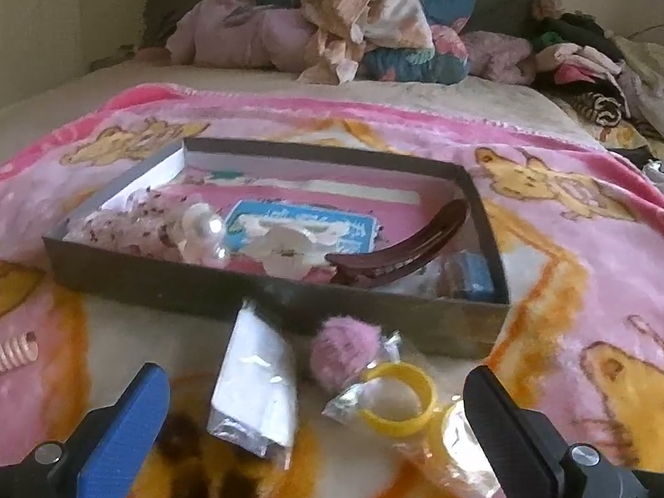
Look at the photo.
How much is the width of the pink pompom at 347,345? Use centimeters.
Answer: About 3 cm
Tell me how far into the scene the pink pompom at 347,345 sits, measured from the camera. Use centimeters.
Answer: About 18 cm
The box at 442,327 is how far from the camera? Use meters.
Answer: About 0.20 m
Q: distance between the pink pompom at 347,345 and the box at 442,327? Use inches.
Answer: About 2 in
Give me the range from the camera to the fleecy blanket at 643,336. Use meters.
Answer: About 0.21 m
